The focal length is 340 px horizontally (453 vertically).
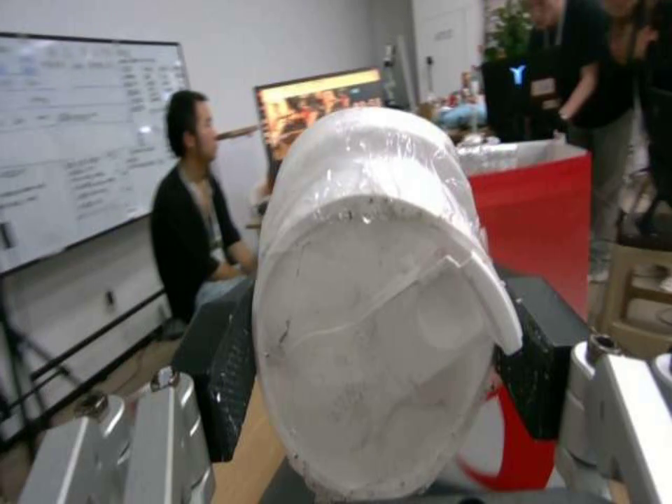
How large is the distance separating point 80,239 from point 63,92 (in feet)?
2.12

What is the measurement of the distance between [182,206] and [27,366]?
1.06 metres

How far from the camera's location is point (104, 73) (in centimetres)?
216.3

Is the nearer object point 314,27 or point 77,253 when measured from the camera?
point 77,253

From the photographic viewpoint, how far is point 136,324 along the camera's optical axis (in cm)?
256.3

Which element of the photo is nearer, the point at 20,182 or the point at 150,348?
the point at 20,182

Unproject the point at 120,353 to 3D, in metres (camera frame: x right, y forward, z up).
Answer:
(-1.559, 2.450, -0.536)

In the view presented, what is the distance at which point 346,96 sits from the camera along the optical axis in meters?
1.59

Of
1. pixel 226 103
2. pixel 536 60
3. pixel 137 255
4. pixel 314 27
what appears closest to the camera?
pixel 536 60

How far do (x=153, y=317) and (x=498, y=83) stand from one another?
267.0cm

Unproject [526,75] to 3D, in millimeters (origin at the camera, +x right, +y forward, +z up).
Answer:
(945, 1678, 671)

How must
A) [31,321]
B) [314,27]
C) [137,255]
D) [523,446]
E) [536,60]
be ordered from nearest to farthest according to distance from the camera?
[523,446], [536,60], [31,321], [137,255], [314,27]

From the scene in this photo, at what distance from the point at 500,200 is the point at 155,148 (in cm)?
267.1

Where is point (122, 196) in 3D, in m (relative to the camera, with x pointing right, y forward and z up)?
(-1.422, 2.259, 0.296)

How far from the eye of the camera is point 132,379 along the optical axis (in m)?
2.31

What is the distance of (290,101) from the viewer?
1.49 m

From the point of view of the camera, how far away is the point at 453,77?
5240mm

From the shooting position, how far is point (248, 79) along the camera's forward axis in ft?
11.15

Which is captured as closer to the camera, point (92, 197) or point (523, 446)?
point (523, 446)

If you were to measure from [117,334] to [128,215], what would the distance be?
667mm

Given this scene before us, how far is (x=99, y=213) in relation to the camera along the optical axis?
2.13 meters

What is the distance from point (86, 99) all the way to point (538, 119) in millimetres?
2586

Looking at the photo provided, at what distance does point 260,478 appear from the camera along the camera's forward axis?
487mm
